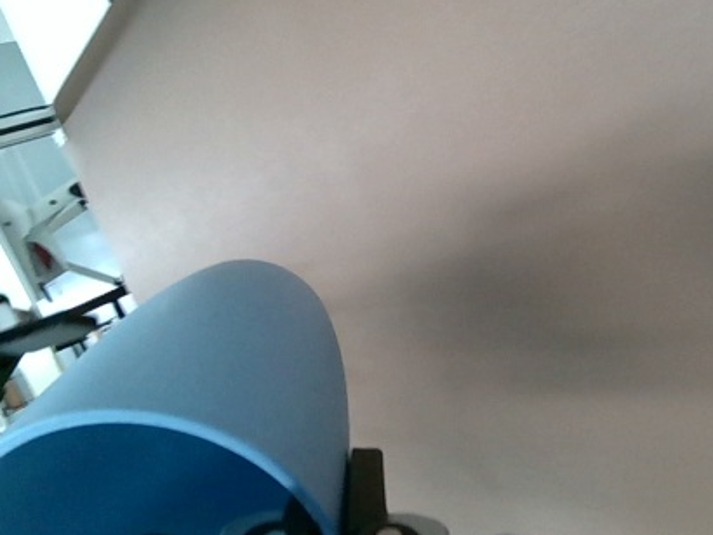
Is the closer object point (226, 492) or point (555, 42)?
point (226, 492)

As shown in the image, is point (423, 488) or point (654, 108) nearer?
point (654, 108)

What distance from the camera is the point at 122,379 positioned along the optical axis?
122 mm

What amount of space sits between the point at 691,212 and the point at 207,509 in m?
0.314

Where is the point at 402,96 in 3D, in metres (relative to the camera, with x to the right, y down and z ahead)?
(0.035, -0.131, 0.509)

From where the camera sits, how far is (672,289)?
0.401m

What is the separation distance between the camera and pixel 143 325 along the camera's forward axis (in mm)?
147

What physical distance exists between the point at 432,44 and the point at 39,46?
33.03 inches

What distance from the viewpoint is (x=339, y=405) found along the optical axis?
0.161 m

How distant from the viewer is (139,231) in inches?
41.81

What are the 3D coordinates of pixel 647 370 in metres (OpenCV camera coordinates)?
(0.194, 0.069, 0.439)

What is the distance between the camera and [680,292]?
0.398m

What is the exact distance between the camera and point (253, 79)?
2.144 feet

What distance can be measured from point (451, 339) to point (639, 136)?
260 mm

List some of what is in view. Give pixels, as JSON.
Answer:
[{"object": "cup", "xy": [181, 433]}]

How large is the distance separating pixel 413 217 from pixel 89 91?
2.118ft

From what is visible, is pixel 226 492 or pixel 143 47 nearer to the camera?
pixel 226 492

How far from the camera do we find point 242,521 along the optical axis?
0.180 meters
